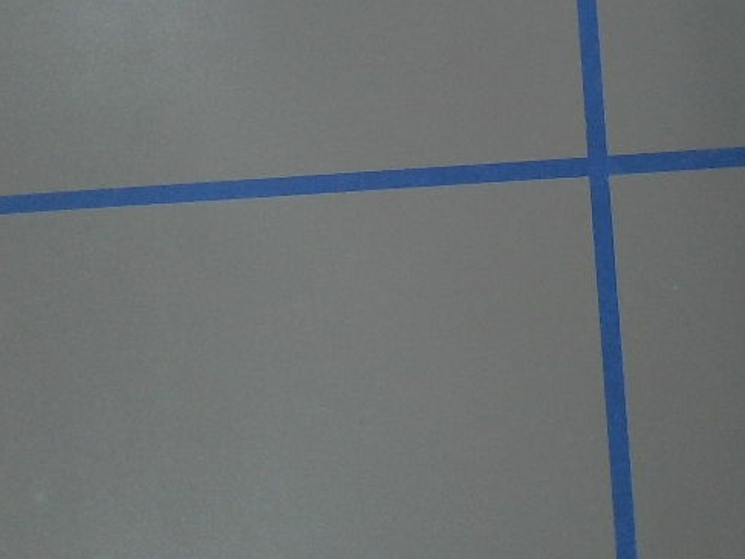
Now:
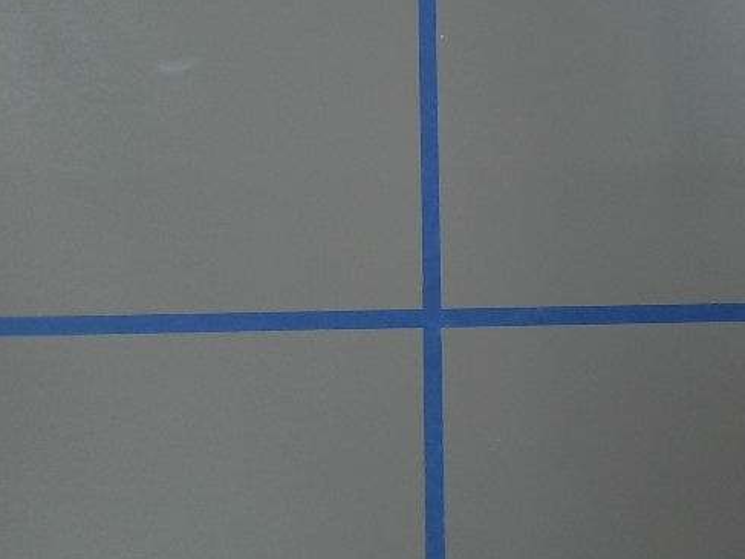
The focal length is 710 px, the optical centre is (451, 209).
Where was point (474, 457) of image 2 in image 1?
[650, 307]
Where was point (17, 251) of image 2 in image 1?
[175, 121]
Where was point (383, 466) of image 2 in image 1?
[554, 318]
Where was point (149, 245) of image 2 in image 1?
[303, 107]
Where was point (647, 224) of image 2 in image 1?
out of view
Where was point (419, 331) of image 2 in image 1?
[585, 180]
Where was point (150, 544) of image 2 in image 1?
[327, 400]
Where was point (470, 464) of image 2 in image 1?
[646, 314]
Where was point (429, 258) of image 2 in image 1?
[591, 103]
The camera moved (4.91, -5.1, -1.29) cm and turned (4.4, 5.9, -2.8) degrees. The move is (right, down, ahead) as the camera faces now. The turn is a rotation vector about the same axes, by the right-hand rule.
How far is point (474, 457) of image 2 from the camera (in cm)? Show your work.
In image 1: (650, 307)
Lens distortion: small
Without the rotation = (650, 307) rotated by (-4.4, -5.9, 2.8) degrees = (569, 368)
Parallax in x = 569 - 474 = 95 px
Pixels from centre = 569 - 451 = 118 px
Depth = (focal length * move right - pixels from centre * move ahead) / parallax = (710 * 4.91 - 118 * (-1.29)) / 95 = (3486.1 - (-152.22)) / 95 = 3638.32 / 95 = 38.3 cm
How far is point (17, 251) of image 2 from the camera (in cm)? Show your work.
In image 1: (175, 121)
Lens distortion: small
Without the rotation = (175, 121) rotated by (-4.4, -5.9, 2.8) degrees = (93, 157)
Parallax in y = 157 - 251 = -94 px
Pixels from centre = 157 - 209 = -52 px
Depth = (focal length * move down - pixels from centre * move ahead) / parallax = (710 * (-5.1) - (-52) * (-1.29)) / (-94) = (-3621 - 67.08) / (-94) = -3688.08 / (-94) = 39.2 cm
